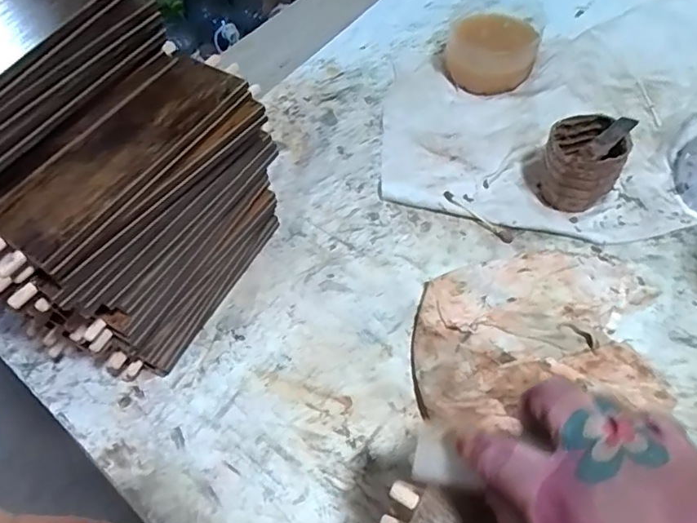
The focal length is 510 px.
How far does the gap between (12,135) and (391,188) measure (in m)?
0.34

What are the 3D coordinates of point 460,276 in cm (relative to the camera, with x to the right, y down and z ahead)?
(10.5, 1.4, 47.8)

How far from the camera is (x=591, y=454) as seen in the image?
19.5 centimetres

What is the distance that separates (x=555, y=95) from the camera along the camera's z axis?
1.804ft

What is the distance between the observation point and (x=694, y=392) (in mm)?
407

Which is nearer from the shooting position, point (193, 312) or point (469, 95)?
point (193, 312)

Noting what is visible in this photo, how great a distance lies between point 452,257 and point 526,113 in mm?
188

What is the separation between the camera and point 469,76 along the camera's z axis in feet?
1.97

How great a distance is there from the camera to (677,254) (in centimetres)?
47.5

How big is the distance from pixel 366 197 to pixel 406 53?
237 millimetres

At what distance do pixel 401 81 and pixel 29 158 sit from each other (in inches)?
17.29

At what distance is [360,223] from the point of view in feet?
1.73

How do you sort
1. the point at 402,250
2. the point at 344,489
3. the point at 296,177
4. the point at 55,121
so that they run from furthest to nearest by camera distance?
the point at 296,177
the point at 402,250
the point at 344,489
the point at 55,121

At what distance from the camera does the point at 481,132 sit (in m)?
0.56

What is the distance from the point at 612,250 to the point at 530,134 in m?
0.15

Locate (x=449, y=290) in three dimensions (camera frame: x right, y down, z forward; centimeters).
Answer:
(9.3, 2.7, 47.3)

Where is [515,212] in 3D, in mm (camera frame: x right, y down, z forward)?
(165, -48, 507)

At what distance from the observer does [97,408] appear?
0.45 meters

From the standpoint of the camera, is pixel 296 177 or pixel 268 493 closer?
pixel 268 493

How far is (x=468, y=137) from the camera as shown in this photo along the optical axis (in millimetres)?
564

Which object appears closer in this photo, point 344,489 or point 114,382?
point 344,489

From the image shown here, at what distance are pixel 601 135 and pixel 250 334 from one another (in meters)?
0.37

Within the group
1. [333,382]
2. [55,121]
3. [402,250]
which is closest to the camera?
[55,121]
